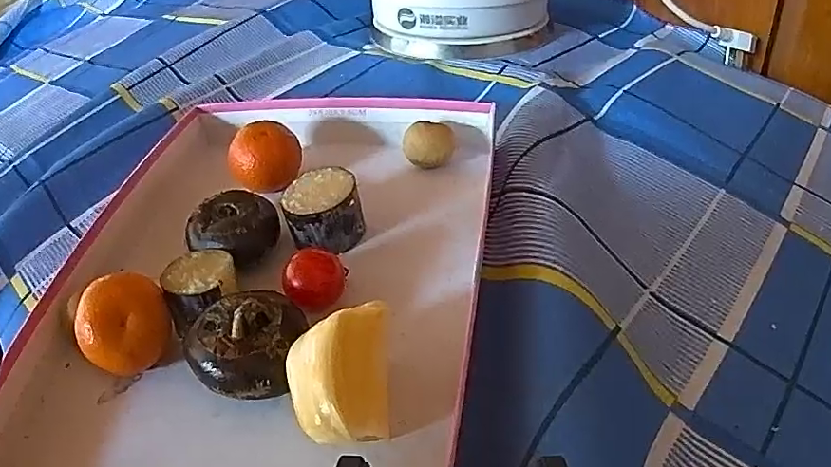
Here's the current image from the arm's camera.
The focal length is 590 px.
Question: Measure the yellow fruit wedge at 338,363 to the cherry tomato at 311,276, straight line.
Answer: About 5.9 cm.

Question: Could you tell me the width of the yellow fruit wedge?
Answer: About 3.3 cm.

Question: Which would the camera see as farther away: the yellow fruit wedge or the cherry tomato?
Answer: The cherry tomato, it's more distant.

